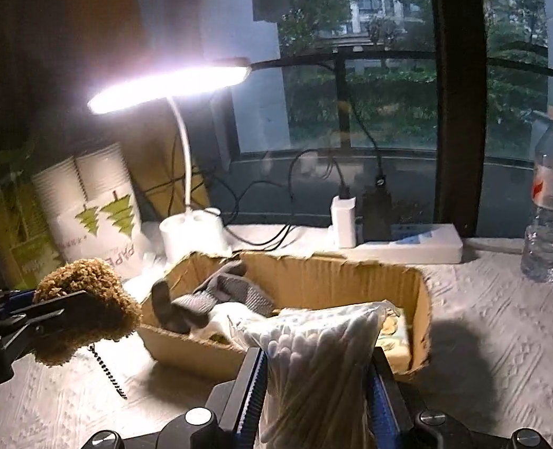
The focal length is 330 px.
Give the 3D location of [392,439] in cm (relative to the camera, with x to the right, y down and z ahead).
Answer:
(2.8, 5.4, 6.6)

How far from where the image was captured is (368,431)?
0.094 metres

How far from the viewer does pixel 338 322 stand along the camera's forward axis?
10.7 cm

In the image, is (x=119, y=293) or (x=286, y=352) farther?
(x=119, y=293)

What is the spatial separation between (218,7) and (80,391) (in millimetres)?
632

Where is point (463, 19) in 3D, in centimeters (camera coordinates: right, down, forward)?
(25.4, -31.3, 34.7)

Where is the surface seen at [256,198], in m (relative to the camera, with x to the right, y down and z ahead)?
(-0.038, -0.050, 0.620)

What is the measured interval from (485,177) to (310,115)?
0.320 m

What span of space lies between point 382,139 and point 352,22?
0.213 m

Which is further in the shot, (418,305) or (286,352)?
(418,305)

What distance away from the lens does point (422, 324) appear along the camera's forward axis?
0.756 feet

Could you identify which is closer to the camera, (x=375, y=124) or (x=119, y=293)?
(x=119, y=293)

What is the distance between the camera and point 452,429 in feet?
0.200

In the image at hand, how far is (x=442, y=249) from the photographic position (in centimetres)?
38.3

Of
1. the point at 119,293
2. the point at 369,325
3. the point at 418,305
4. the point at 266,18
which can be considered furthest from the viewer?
the point at 266,18

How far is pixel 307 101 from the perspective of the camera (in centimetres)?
53.7

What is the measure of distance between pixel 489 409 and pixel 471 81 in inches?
16.94

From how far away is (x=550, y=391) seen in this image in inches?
7.03

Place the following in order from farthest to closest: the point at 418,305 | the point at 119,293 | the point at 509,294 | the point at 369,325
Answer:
1. the point at 509,294
2. the point at 418,305
3. the point at 119,293
4. the point at 369,325

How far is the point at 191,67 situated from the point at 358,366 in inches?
10.74

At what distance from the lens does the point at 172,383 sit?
278mm

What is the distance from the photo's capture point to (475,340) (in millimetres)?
259

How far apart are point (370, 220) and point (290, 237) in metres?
0.145
